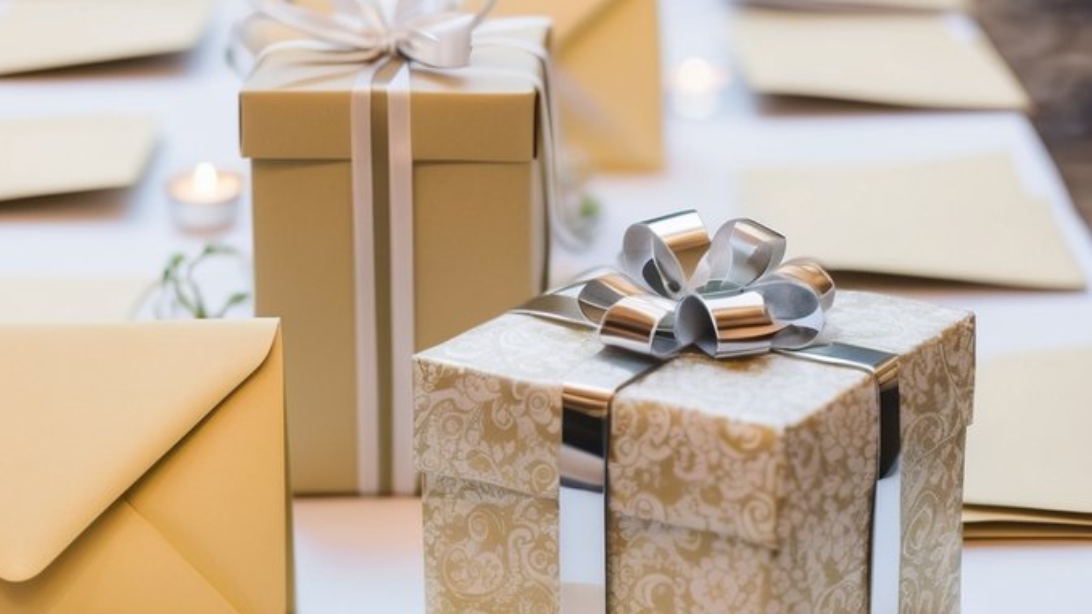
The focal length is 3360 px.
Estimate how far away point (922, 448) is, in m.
1.12
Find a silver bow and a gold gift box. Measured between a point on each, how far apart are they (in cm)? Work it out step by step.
Silver bow: at (701, 290), depth ≈ 113.1 cm
Gold gift box: at (693, 516), depth ≈ 106.6 cm
Difference across the image ≈ 6.9 cm
Depth difference = 113.1 − 106.6 = 6.5 cm
Straight-line distance = √(difference across the image² + depth difference²) = √(6.9² + 6.5²) = 9.5 cm
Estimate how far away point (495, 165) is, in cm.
128.1
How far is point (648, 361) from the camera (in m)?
1.10
